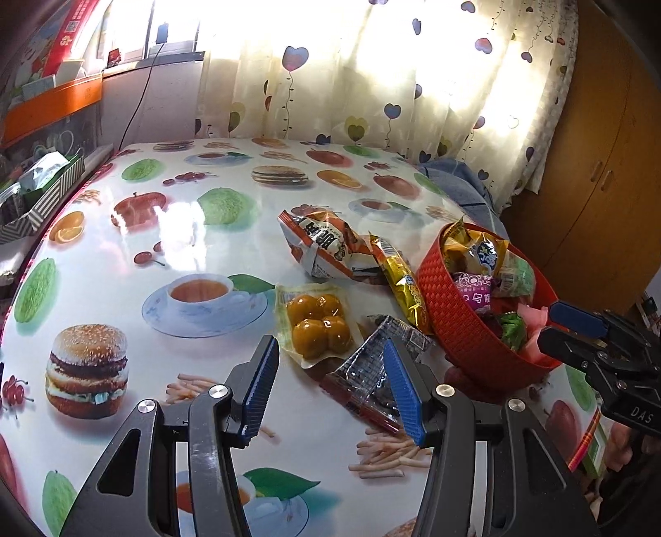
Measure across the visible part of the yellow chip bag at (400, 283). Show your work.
True size ≈ 2.5 cm
Edges: (391, 289), (414, 277)
Size in the image = √((414 − 391)² + (289 − 277)²) = 26 px
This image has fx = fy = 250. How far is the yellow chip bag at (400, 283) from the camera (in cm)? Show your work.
Depth = focal length × true size ÷ size in the image = 250 × 2.5 ÷ 26 = 24.0 cm
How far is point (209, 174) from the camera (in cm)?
34.2
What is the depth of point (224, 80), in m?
0.40
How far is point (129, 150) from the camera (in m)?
0.36
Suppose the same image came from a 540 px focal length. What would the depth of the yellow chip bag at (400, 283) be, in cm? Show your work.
Depth = focal length × true size ÷ size in the image = 540 × 2.5 ÷ 26 = 51.9 cm
